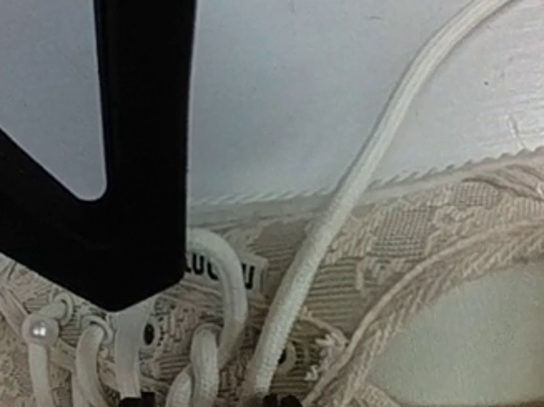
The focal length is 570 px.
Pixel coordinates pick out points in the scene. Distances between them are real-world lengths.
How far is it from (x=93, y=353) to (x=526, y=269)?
3.84 inches

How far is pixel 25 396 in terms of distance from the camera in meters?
0.156

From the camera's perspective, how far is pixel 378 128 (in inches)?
6.39

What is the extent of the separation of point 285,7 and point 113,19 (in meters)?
0.120

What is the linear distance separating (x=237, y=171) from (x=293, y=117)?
0.024 meters

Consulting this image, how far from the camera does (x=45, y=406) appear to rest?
128mm

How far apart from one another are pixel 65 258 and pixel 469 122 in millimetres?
118

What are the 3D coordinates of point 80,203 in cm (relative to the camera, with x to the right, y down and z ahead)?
(-2.9, 0.0, 8.3)

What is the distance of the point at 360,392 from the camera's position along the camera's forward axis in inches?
3.73

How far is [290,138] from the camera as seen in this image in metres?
0.170

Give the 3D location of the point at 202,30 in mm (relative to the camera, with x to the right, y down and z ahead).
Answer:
(-23, -57, 181)

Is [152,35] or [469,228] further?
[469,228]

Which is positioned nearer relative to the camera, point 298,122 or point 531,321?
point 531,321

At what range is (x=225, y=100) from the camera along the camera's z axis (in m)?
0.177

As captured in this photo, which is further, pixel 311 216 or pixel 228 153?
pixel 228 153

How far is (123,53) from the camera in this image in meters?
0.065

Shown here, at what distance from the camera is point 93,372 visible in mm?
125
